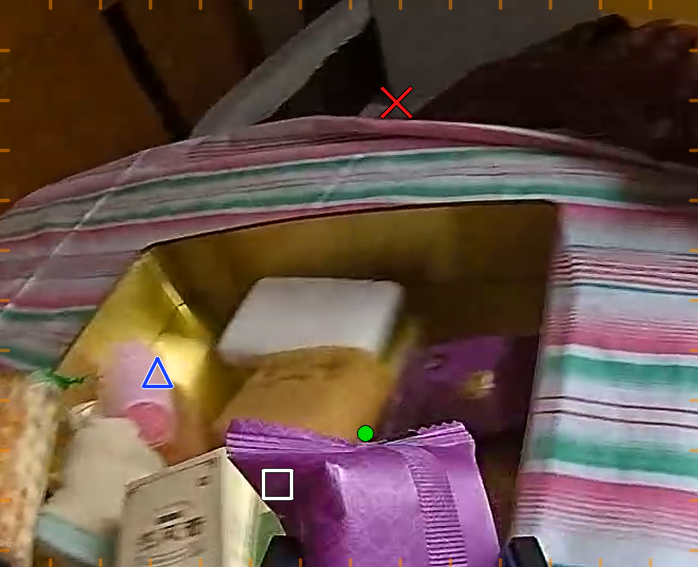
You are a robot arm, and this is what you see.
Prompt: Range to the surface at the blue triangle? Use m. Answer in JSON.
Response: {"result_m": 0.362}

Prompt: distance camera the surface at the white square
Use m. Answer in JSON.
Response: {"result_m": 0.113}

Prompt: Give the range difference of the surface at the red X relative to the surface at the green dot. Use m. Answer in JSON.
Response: {"result_m": 0.827}

